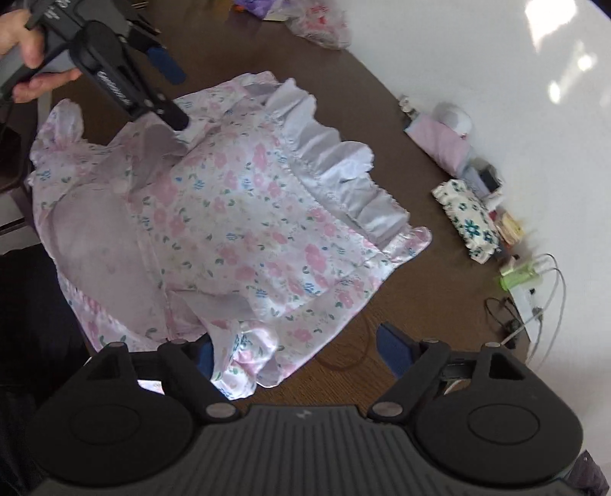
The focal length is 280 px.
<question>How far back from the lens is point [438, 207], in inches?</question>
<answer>Around 19.4 inches.</answer>
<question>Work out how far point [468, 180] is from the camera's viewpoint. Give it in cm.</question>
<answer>Around 56.9 centimeters.</answer>
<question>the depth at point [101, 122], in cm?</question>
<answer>Around 22.7 centimeters.</answer>
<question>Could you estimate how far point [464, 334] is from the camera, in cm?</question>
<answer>Around 37.6 centimeters.</answer>
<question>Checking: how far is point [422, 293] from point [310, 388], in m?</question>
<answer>Around 0.210 meters.</answer>
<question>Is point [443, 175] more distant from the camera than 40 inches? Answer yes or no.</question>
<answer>No.</answer>
